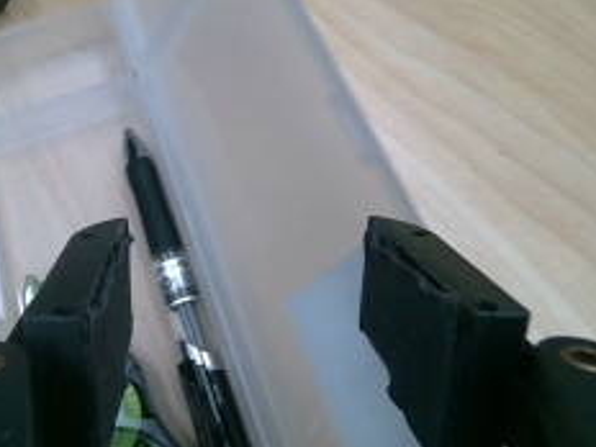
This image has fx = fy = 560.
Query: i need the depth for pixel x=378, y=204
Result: 205 mm
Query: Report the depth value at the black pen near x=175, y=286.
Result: 177 mm
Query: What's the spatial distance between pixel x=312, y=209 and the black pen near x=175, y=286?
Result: 56 mm
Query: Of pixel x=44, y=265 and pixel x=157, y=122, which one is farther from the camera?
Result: pixel x=157, y=122
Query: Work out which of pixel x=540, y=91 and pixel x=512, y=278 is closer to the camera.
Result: pixel x=512, y=278
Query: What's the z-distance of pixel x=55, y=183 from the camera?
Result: 199 mm
